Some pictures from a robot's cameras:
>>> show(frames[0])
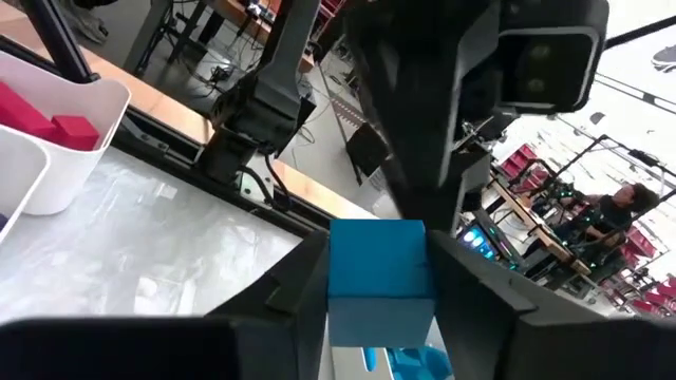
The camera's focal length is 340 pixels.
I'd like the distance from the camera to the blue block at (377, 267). Around 0.3 ft.
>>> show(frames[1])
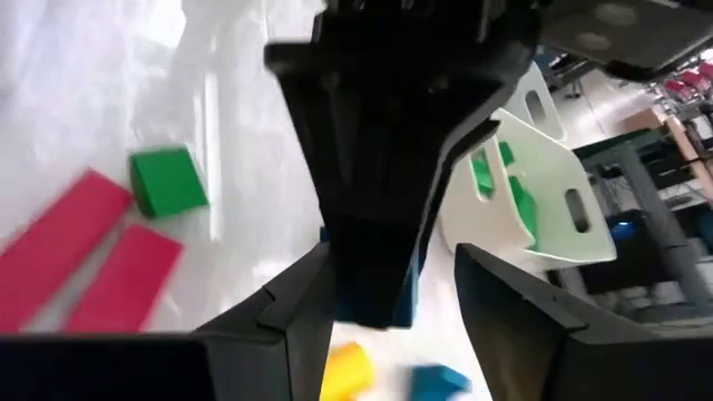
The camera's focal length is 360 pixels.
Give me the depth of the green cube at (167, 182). Around 0.6 ft.
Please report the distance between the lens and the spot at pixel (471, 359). Around 1.0 ft.
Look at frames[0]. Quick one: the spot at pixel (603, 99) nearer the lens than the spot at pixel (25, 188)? No.
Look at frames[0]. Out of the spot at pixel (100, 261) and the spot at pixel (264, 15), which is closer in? The spot at pixel (100, 261).
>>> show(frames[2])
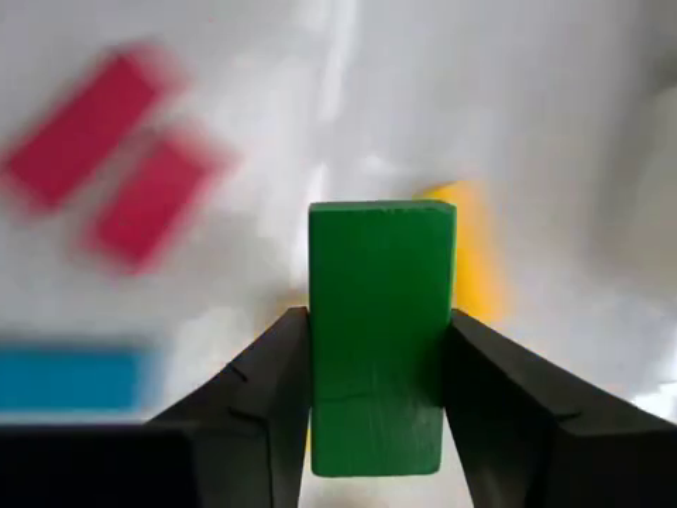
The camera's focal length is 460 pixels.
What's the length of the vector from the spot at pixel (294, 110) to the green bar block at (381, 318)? Around 0.5 ft.
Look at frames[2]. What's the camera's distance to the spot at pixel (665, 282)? Around 0.8 ft.
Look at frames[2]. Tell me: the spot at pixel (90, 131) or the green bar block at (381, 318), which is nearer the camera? The green bar block at (381, 318).
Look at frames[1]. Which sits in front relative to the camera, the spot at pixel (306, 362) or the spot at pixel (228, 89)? The spot at pixel (306, 362).
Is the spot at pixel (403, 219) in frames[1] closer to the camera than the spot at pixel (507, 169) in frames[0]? Yes.
